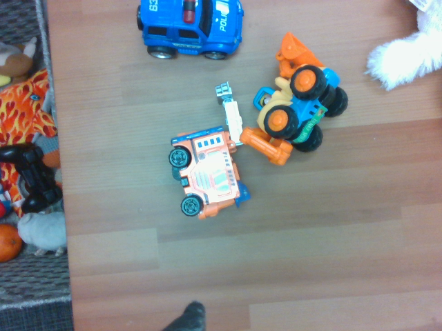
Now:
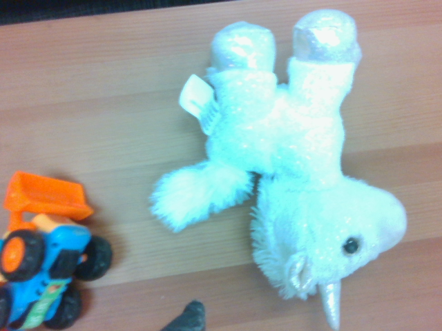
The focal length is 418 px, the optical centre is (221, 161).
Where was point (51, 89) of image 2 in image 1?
out of view
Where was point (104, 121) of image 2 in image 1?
[328, 6]
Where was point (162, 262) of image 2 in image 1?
[374, 113]
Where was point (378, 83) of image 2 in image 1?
out of view
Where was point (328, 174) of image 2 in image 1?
out of view
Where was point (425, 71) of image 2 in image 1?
out of view
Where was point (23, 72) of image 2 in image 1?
out of view
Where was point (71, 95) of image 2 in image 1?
out of view
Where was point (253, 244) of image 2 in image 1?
out of view
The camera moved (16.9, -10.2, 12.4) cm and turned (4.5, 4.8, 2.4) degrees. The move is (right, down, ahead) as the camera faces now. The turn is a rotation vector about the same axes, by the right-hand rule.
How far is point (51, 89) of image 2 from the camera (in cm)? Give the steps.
Same point in image 1: out of view, so can't triangulate
Estimated depth: about 35.5 cm
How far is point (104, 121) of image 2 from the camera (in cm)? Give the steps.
Same point in image 1: (328, 6)
Lens distortion: small
With the camera's turn undone = (328, 6) rotated by (-4.5, -4.8, -2.4) degrees = (284, 41)
Disparity in x = 284 - 104 = 180 px
Pixels from centre = 284 - 221 = 63 px
Depth = (focal length * move right - pixels from centre * move ahead) / disparity = (418 * 16.9 - 63 * 12.4) / 180 = (7064.2 - 781.2) / 180 = 6283 / 180 = 34.9 cm
